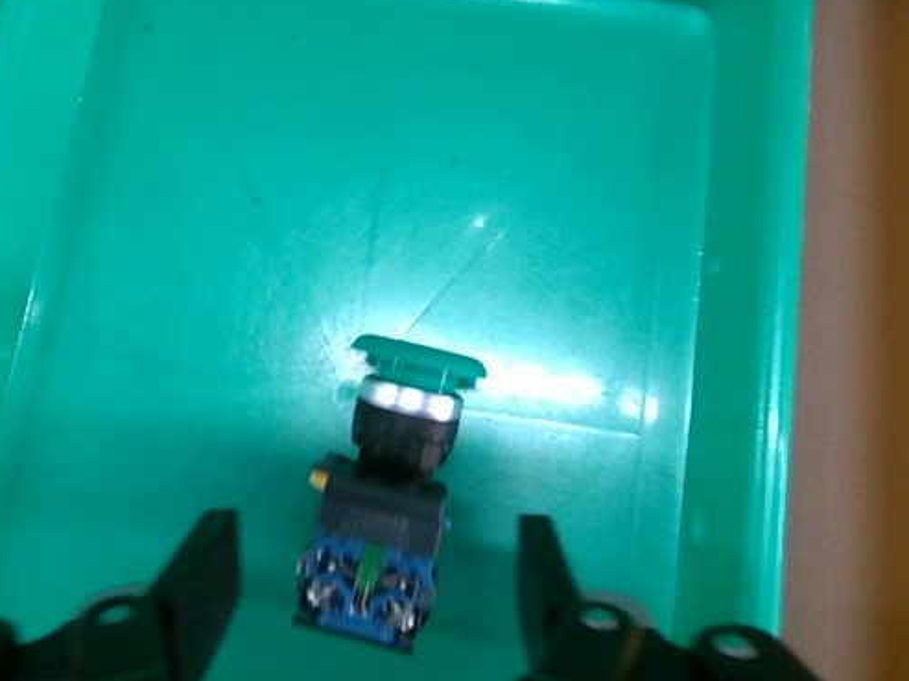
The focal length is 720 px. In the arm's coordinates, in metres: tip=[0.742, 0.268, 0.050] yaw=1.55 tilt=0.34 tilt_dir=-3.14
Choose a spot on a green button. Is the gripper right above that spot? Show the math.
Green button: at (397, 434)
Where the gripper would land: (387, 537)
Offset right in the picture ≈ 0.002 m
Offset up in the picture ≈ 0.026 m
Picture right, in the arm's axes = (cos(yaw), sin(yaw)) = (cos(1.55), sin(1.55)) = (0.021, 1.000)
Picture up, in the arm's axes = (-sin(yaw), cos(yaw)) = (-1.000, 0.021)
Move = offset right × picture right + offset up × picture up = 0.002 × (0.021, 1.000) + 0.026 × (-1.000, 0.021) = (-0.026, 0.003) m
New position = tip + move = (0.742, 0.268) + (-0.026, 0.003) = (0.716, 0.271) m
Length of the move = √((-0.026)² + 0.003²) = 0.026 m
Lined up (within 0.02 m)? 0.026 ≥ 0.02, so no
